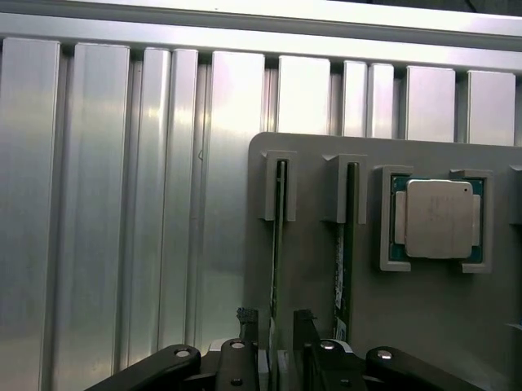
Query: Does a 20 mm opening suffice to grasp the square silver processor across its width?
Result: nope
